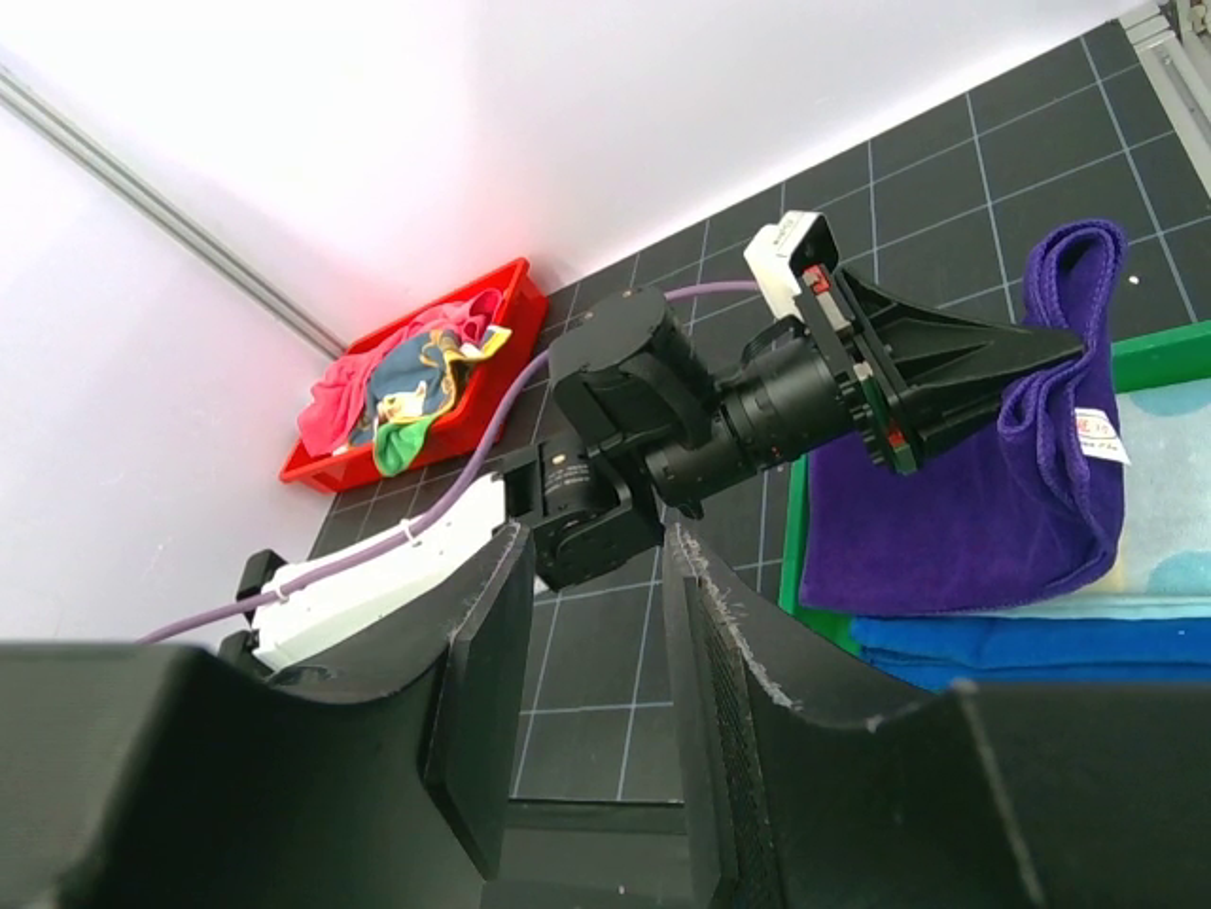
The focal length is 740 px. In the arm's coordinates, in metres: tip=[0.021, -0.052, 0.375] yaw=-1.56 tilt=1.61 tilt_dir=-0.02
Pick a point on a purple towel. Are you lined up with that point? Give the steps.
Purple towel: pixel (1007, 521)
Spot straight below the gripper: (1050, 894)
Offset right in the picture ~ 0.056 m (as if seen from straight overhead; perspective puts the point's pixel left of the landing spot)
Offset up in the picture ~ 0.173 m
Picture right, in the arm's axes = (cos(yaw), sin(yaw)) = (cos(-1.56), sin(-1.56)) = (0.011, -1.000)
Picture up, in the arm's axes = (-sin(yaw), cos(yaw)) = (1.000, 0.011)
Move = offset right * picture right + offset up * picture up = 0.056 * (0.011, -1.000) + 0.173 * (1.000, 0.011) = (0.174, -0.054) m
New position = tip + move = (0.021, -0.052) + (0.174, -0.054) = (0.195, -0.106) m
Distance to move = sqrt(0.174**2 + (-0.054)**2) = 0.182 m
Lined up (within 0.02 m)? 0.182 >= 0.02, so no
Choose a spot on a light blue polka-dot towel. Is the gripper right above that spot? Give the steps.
Light blue polka-dot towel: pixel (1158, 578)
Spot straight below the gripper: (1050, 894)
Offset right in the picture ~ 0.109 m
Offset up in the picture ~ 0.125 m
Picture right, in the arm's axes = (cos(yaw), sin(yaw)) = (cos(-1.56), sin(-1.56)) = (0.011, -1.000)
Picture up, in the arm's axes = (-sin(yaw), cos(yaw)) = (1.000, 0.011)
Move = offset right * picture right + offset up * picture up = 0.109 * (0.011, -1.000) + 0.125 * (1.000, 0.011) = (0.126, -0.108) m
New position = tip + move = (0.021, -0.052) + (0.126, -0.108) = (0.147, -0.160) m
Distance to move = sqrt(0.126**2 + (-0.108)**2) = 0.166 m
Lined up (within 0.02 m)? 0.166 >= 0.02, so no
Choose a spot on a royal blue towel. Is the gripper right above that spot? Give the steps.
Royal blue towel: pixel (922, 652)
Spot straight below the gripper: (1050, 894)
Offset right in the picture ~ -0.018 m
Offset up in the picture ~ 0.125 m
Picture right, in the arm's axes = (cos(yaw), sin(yaw)) = (cos(-1.56), sin(-1.56)) = (0.011, -1.000)
Picture up, in the arm's axes = (-sin(yaw), cos(yaw)) = (1.000, 0.011)
Move = offset right * picture right + offset up * picture up = -0.018 * (0.011, -1.000) + 0.125 * (1.000, 0.011) = (0.125, 0.019) m
New position = tip + move = (0.021, -0.052) + (0.125, 0.019) = (0.146, -0.033) m
Distance to move = sqrt(0.125**2 + 0.019**2) = 0.126 m
Lined up (within 0.02 m)? 0.126 >= 0.02, so no
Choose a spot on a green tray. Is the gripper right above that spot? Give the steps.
Green tray: pixel (1166, 358)
Spot straight below the gripper: (1050, 894)
Offset right in the picture ~ 0.169 m
Offset up in the picture ~ 0.243 m
Picture right, in the arm's axes = (cos(yaw), sin(yaw)) = (cos(-1.56), sin(-1.56)) = (0.011, -1.000)
Picture up, in the arm's axes = (-sin(yaw), cos(yaw)) = (1.000, 0.011)
Move = offset right * picture right + offset up * picture up = 0.169 * (0.011, -1.000) + 0.243 * (1.000, 0.011) = (0.245, -0.166) m
New position = tip + move = (0.021, -0.052) + (0.245, -0.166) = (0.266, -0.218) m
Distance to move = sqrt(0.245**2 + (-0.166)**2) = 0.296 m
Lined up (within 0.02 m)? 0.296 >= 0.02, so no
